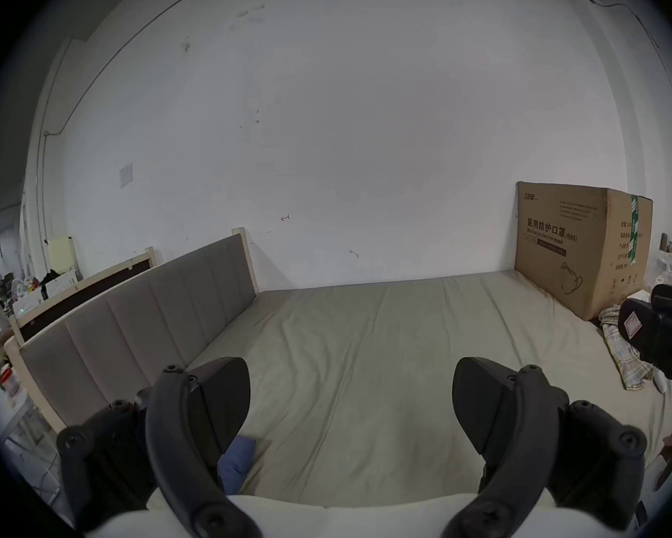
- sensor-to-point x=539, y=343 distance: 471 millimeters
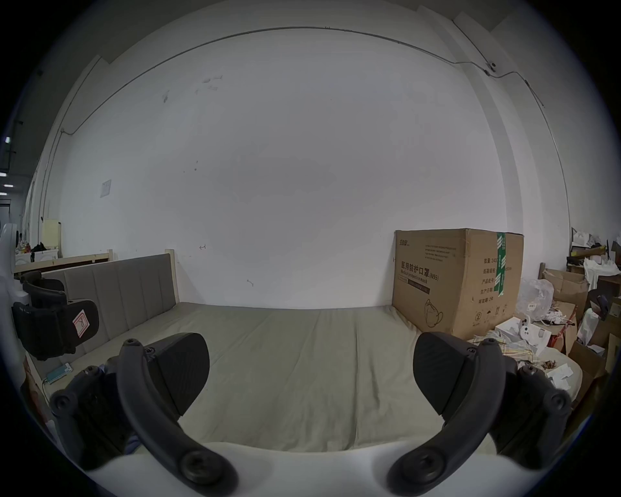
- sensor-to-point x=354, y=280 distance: 1110 millimeters
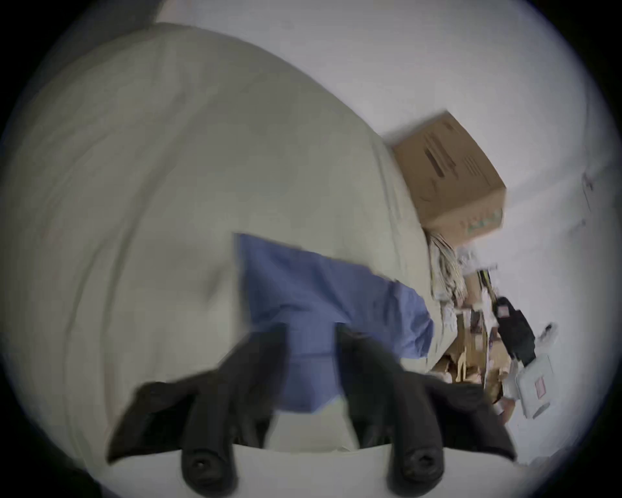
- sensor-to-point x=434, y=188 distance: 777 millimeters
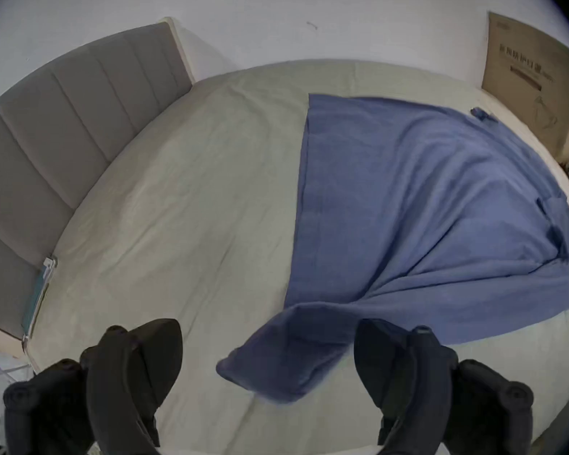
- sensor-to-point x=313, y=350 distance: 130 millimeters
